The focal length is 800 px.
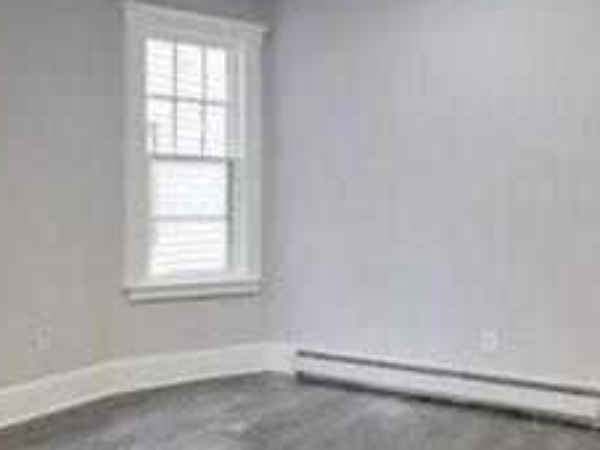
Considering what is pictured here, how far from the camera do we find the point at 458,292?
4927 mm

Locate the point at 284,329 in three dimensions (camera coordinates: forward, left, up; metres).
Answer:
(5.61, 0.13, -0.70)

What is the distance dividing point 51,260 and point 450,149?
2.43 m

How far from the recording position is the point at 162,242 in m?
5.21

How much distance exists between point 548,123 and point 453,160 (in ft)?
1.96

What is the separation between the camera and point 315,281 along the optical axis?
18.0 feet

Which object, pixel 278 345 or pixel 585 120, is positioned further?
pixel 278 345

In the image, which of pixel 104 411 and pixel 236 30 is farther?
pixel 236 30

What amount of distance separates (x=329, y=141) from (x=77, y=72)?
1.73m

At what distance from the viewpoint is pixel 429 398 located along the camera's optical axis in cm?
492

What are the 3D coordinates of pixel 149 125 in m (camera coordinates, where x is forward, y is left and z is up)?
(5.06, 0.98, 0.64)

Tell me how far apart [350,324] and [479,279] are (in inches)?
36.9

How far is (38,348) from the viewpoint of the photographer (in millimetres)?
4355

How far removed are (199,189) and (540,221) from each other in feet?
7.09

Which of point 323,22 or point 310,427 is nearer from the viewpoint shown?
point 310,427

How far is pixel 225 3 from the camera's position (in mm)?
5355

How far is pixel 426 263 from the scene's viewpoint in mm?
5040

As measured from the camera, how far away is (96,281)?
4.73 m

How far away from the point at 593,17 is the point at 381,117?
1.36 meters

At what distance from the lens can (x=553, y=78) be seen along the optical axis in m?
4.52

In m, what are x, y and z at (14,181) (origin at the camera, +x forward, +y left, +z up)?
(4.15, 1.53, 0.23)
